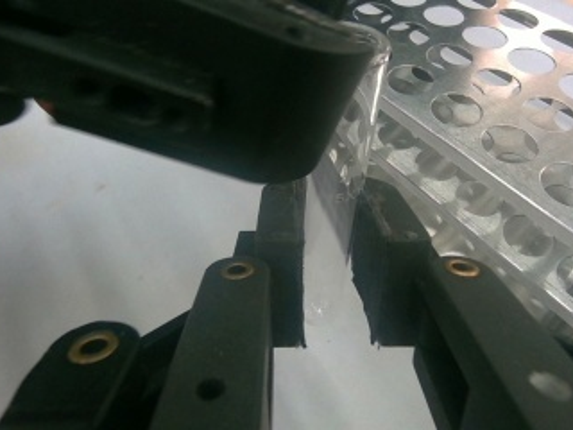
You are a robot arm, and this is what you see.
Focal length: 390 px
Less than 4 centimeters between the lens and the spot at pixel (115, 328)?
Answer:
no
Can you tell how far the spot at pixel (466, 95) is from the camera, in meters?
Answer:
0.15 meters
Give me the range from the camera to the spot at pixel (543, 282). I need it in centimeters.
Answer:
13 centimeters
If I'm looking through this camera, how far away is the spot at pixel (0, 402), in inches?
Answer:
6 inches
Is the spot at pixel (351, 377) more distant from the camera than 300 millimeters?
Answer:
no
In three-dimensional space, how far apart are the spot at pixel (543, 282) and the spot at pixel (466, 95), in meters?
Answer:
0.07 meters
